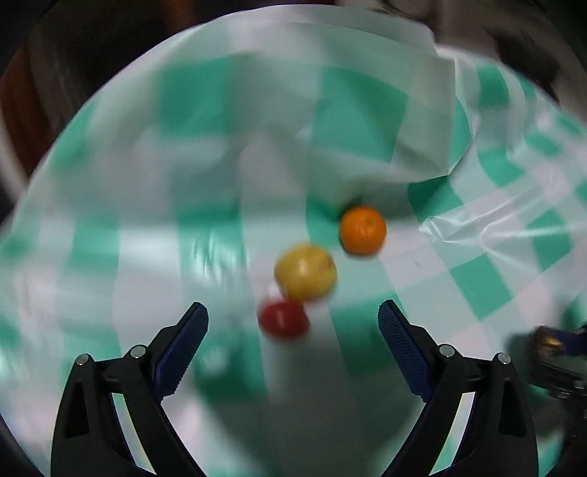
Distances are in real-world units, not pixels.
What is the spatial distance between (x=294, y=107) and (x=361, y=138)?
0.046m

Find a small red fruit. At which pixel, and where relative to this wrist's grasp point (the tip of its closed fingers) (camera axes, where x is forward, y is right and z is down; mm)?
[283, 319], offset (0, -6, 11)

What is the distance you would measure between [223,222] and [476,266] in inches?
8.66

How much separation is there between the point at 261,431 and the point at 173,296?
0.375ft

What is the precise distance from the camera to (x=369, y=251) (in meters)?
0.169

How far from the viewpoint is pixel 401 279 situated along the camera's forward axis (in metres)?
0.159

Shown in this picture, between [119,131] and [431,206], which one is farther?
[431,206]

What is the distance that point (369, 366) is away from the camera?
123 mm

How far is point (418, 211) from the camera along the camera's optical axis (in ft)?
0.622

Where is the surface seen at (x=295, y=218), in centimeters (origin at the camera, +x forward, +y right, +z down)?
(19.2, 0.1, -2.2)

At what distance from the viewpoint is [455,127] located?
131mm

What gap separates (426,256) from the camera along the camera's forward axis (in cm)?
16.7

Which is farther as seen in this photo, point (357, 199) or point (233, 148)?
point (357, 199)

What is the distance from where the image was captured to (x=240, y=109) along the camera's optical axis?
0.390 ft

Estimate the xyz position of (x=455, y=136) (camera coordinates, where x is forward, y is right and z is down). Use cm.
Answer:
(13.6, 13.4, -9.0)

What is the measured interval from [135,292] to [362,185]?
0.194m

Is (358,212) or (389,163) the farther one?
(358,212)

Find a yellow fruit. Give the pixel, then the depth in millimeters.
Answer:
[305, 273], 141 millimeters

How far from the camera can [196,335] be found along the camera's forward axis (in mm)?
91
